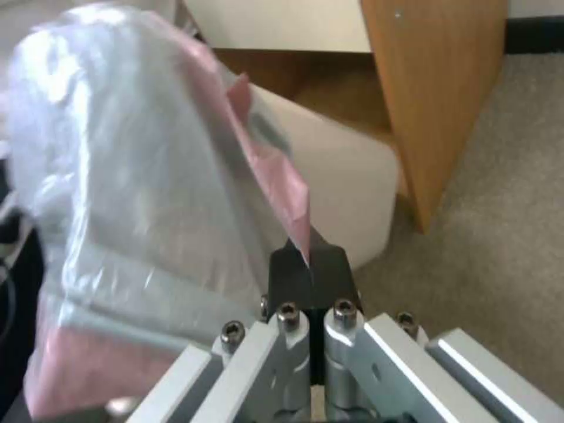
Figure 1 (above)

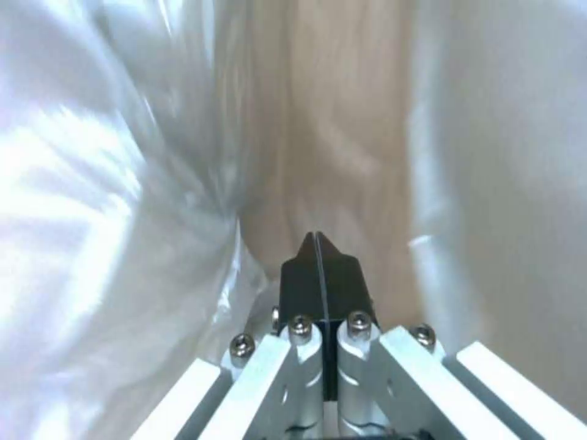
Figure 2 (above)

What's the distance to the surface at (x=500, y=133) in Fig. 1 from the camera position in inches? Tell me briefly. Maybe 18.9 inches.
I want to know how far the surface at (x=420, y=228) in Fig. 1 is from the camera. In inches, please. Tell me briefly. Roughly 18.8 inches.
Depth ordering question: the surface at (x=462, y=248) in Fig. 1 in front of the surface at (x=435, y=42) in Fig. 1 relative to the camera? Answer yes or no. no
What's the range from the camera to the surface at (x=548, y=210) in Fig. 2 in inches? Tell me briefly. Depth: 7.6 inches.
